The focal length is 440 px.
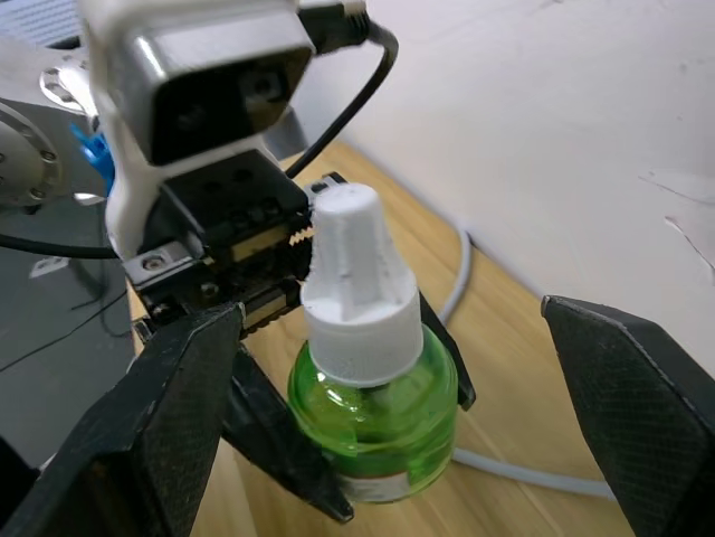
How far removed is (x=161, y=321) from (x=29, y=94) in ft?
0.419

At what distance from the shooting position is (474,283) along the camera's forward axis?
32.7 cm

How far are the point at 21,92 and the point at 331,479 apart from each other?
0.196m

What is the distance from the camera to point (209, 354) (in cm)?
8.2

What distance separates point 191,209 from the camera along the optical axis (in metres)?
0.122

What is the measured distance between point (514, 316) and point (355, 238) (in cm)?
23.8

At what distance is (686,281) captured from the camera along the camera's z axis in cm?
23.2

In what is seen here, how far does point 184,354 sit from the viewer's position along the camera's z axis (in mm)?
72

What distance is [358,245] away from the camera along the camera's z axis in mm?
90

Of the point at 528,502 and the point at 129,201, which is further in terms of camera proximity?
the point at 528,502

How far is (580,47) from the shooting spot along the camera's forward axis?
0.227 meters

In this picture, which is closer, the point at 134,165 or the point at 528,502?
the point at 134,165

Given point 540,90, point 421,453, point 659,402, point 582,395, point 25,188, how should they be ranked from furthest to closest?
1. point 540,90
2. point 25,188
3. point 421,453
4. point 582,395
5. point 659,402

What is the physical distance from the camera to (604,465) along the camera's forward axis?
0.080 m

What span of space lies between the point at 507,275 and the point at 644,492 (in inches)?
10.48

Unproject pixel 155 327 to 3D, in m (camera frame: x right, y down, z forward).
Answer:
(-0.062, 0.019, 0.133)

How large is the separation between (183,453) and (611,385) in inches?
2.91

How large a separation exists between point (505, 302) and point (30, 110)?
0.289 m

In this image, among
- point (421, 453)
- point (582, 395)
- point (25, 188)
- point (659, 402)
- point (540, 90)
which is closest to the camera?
point (659, 402)

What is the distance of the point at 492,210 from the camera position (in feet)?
1.226

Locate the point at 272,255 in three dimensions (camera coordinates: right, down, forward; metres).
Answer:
(-0.028, -0.004, 0.142)

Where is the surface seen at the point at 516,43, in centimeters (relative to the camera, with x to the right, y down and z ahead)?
(9.7, -13.8, 26.5)

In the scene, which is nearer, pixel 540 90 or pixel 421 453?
pixel 421 453
